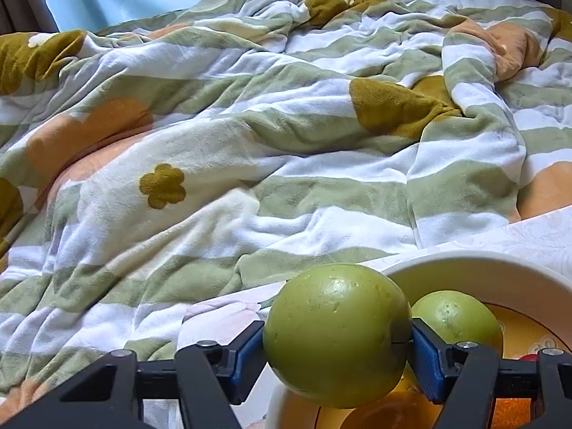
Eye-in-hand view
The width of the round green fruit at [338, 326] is 47 mm.
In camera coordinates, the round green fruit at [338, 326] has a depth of 115 mm.
